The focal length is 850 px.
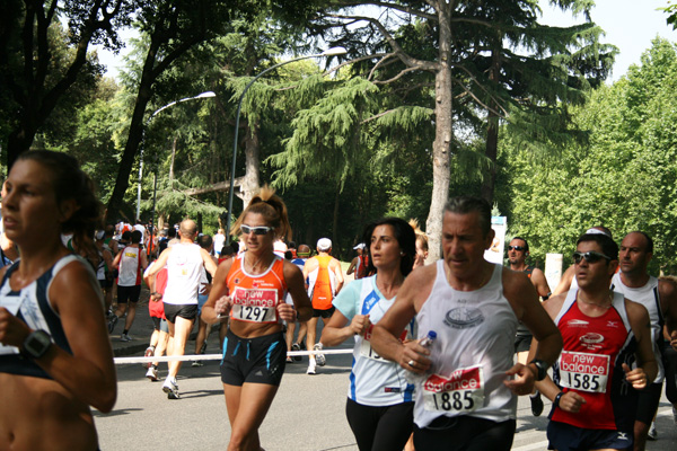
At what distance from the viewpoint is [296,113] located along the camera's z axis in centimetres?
2617

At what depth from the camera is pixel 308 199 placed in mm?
55312

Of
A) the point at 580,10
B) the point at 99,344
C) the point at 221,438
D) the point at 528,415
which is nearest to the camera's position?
the point at 99,344

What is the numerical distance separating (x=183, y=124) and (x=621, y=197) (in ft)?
75.3

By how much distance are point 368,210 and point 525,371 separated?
57770 mm

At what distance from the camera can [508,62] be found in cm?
2984

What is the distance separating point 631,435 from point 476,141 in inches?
1164

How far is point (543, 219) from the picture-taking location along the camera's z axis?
2288 inches

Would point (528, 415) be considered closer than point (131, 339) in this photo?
Yes

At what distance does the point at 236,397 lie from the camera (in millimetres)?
5809

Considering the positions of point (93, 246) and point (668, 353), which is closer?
point (93, 246)

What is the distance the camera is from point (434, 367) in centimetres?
371

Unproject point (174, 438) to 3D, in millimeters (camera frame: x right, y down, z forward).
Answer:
(-1499, 1942, 7777)

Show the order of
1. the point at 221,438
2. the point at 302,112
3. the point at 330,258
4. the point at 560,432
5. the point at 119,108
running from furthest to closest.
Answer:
1. the point at 119,108
2. the point at 302,112
3. the point at 330,258
4. the point at 221,438
5. the point at 560,432

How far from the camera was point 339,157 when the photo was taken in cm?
2530

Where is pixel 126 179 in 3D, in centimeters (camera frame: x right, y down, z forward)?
(-391, -84, 1573)

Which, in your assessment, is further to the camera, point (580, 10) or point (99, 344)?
point (580, 10)

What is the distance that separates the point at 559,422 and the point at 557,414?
0.04 metres

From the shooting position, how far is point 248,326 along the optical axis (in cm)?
602

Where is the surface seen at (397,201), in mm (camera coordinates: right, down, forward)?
(4303, -1762, 61875)

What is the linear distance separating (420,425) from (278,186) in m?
23.5

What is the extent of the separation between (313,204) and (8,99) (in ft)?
138

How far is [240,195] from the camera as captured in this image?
4172 cm
